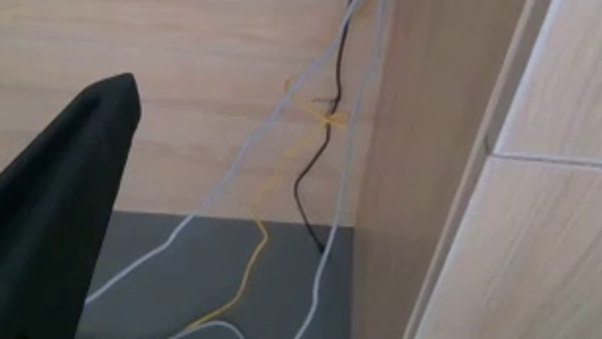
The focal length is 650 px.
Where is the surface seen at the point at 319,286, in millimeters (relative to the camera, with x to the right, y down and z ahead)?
(37, 217, 1221)

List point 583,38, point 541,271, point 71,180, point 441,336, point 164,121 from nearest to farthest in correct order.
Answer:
point 71,180
point 583,38
point 541,271
point 441,336
point 164,121

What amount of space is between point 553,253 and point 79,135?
40.5 centimetres

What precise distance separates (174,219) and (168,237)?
0.040m

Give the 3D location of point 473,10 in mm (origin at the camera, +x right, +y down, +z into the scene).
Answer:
(116, -106, 426)

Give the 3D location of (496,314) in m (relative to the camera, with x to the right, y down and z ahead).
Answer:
(0.158, 0.116, 0.523)

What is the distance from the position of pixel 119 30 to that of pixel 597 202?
29.79 inches

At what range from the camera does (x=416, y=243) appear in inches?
22.87

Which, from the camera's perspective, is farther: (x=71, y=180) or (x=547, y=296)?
(x=547, y=296)

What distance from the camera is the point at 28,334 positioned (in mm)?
87

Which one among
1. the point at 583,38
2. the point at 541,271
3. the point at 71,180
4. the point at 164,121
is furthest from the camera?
the point at 164,121

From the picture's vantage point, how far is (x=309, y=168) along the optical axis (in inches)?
46.04

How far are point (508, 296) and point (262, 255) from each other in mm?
789

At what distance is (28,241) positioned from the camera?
90 millimetres

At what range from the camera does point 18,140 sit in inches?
46.17

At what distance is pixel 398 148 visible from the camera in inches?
29.26

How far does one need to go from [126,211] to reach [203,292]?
239 millimetres

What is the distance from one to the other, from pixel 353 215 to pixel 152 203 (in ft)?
1.282

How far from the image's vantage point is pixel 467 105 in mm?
428

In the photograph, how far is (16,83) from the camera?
1.061 metres

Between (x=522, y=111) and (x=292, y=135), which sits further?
(x=292, y=135)

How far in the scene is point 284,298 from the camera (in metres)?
1.206

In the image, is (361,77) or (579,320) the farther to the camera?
(361,77)
